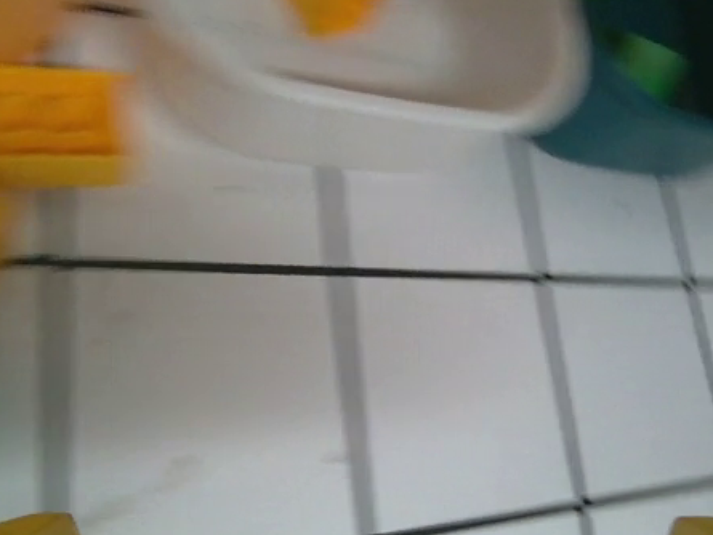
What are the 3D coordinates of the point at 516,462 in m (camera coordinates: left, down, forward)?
(-0.065, 0.079, 0.251)

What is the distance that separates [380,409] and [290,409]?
3.5 centimetres

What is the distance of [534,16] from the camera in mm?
256

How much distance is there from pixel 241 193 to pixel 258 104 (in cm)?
4.1

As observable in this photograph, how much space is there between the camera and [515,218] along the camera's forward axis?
292mm

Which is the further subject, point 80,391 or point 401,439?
point 401,439

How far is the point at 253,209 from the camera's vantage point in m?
0.240

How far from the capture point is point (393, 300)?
25.2cm

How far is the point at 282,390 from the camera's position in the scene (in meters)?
0.222

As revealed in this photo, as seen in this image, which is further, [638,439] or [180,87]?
[638,439]

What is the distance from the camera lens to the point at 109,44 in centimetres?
23.9

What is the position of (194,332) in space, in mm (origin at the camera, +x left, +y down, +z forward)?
(55, 22, 216)

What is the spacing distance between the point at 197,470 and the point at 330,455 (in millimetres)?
47

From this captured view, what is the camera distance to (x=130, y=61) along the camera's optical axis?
24.0cm

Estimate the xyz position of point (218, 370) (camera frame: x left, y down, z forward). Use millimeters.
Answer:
(47, 35, 215)

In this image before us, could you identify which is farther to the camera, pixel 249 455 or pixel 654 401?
pixel 654 401

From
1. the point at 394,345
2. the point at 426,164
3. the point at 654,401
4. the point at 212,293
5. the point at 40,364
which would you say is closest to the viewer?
the point at 40,364

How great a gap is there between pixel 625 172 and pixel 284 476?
239 millimetres

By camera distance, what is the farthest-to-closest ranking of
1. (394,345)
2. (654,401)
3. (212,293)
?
(654,401)
(394,345)
(212,293)

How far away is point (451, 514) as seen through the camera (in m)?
0.231

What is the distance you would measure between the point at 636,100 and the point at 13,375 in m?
0.242

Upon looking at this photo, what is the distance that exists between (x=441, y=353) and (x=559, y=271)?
79 mm

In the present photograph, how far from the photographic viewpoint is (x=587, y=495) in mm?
259
